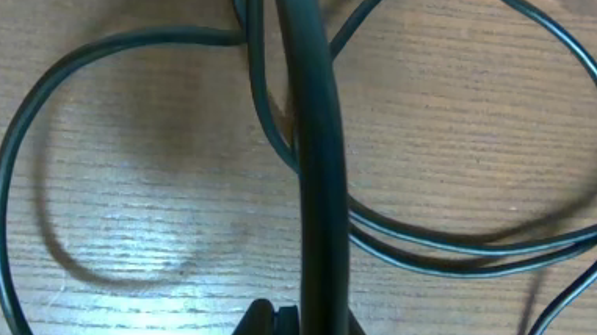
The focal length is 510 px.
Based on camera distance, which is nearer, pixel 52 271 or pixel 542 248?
pixel 52 271

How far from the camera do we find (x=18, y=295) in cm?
18.2

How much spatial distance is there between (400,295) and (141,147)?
4.63 inches

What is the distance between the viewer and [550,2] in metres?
0.207

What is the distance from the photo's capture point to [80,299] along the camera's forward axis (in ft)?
0.612

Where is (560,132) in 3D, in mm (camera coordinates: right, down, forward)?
(111, -15, 215)

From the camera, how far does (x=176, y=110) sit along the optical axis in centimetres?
18.5

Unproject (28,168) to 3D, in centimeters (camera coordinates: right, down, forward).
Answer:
(-9.5, 0.0, 17.8)

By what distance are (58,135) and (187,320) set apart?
83mm

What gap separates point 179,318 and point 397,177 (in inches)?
3.94

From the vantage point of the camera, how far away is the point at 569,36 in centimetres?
20.9

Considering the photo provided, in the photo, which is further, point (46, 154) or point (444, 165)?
point (444, 165)

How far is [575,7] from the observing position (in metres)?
0.210

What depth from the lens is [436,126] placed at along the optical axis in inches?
8.04

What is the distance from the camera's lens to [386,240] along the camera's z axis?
20.6 cm

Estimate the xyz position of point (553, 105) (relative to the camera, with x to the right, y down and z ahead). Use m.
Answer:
(0.108, -0.026, 0.213)

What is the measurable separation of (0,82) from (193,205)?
3.11 inches

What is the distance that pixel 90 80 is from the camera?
17.9cm

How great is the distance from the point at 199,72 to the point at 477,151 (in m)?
0.115

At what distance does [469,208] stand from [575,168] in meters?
0.052

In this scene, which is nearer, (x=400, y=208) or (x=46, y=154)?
(x=46, y=154)
